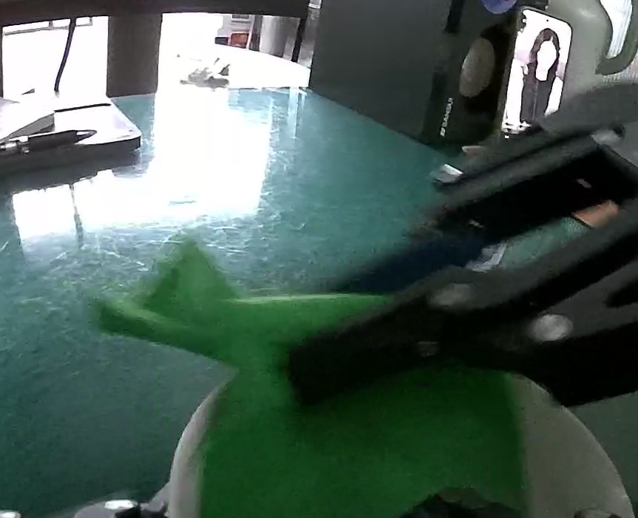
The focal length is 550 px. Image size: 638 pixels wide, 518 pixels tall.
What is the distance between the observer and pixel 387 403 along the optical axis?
0.131 metres

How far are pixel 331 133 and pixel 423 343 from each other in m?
0.413

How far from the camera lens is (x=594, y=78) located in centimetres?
63.2

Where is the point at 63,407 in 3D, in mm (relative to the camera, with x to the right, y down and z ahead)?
(-94, 52, 180)

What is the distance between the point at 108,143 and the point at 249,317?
1.011 ft

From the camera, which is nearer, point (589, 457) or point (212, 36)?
point (589, 457)

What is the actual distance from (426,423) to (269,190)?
0.258m

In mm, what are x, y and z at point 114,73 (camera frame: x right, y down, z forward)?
(-262, -252, 661)

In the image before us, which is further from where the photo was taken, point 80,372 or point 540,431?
point 80,372

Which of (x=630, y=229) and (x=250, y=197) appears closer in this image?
(x=630, y=229)

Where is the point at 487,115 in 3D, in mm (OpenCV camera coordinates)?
(176, -155, 550)

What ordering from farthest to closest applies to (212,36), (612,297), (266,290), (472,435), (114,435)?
(212,36) → (266,290) → (114,435) → (472,435) → (612,297)

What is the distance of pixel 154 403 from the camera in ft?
0.625

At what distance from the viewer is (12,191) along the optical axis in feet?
1.049

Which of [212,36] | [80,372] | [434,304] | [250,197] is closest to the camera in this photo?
[434,304]

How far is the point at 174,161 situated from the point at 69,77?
0.493 m

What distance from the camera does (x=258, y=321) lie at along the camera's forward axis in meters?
0.127

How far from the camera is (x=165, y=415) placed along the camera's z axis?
187 millimetres

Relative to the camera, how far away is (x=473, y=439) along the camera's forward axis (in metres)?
0.134

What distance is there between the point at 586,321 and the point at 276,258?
0.709 ft

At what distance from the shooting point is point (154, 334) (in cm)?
11.8

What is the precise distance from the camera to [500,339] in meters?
0.100

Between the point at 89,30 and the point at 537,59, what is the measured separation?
2.182ft
